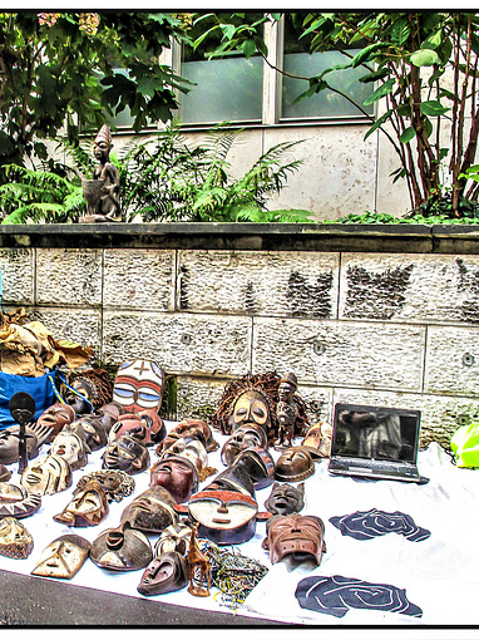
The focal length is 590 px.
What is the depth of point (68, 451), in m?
3.611
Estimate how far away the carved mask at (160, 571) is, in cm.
229.9
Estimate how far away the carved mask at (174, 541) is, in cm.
249.0
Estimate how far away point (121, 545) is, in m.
2.469
